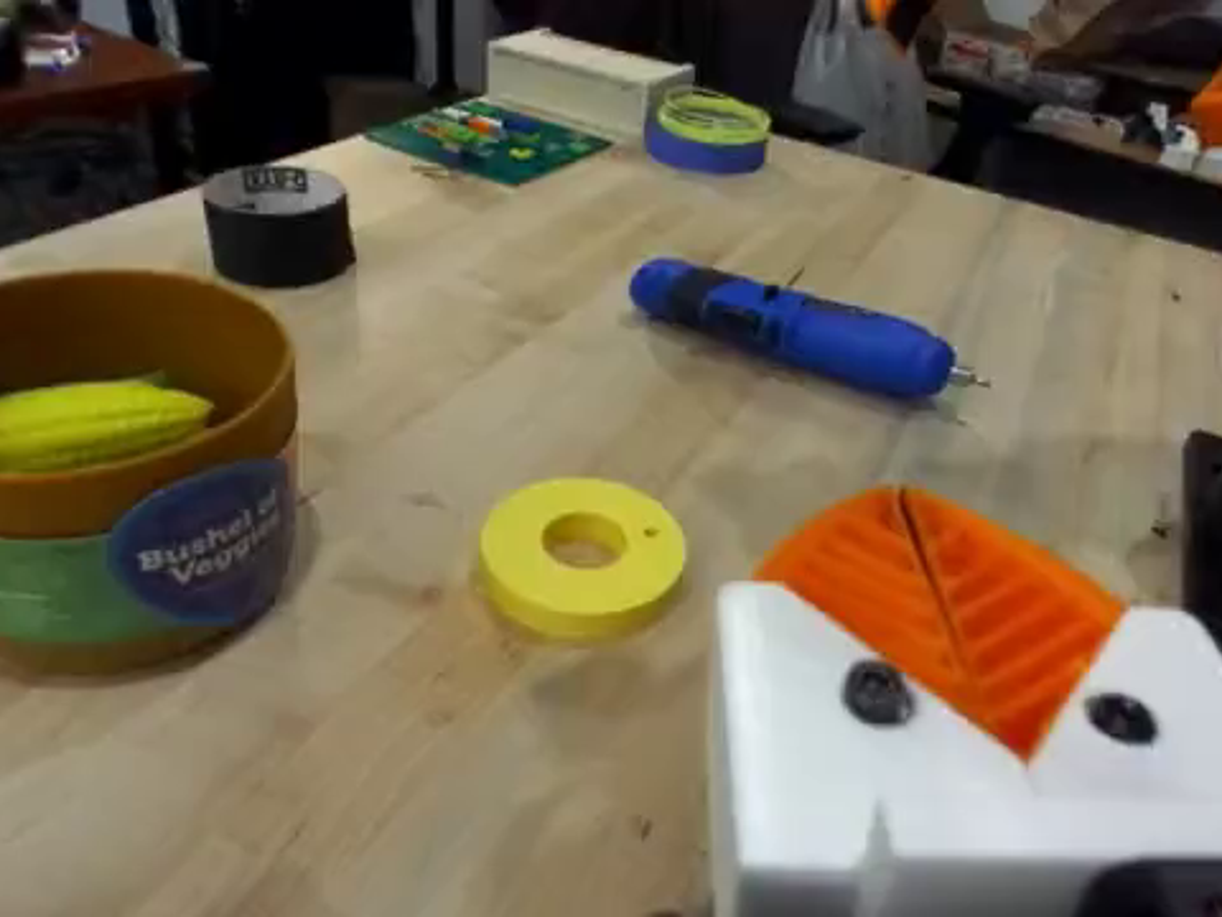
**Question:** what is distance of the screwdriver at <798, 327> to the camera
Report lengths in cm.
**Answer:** 55.7

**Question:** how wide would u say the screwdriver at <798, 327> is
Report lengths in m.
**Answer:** 0.046

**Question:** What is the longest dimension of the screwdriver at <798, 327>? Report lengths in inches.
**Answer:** 8.4

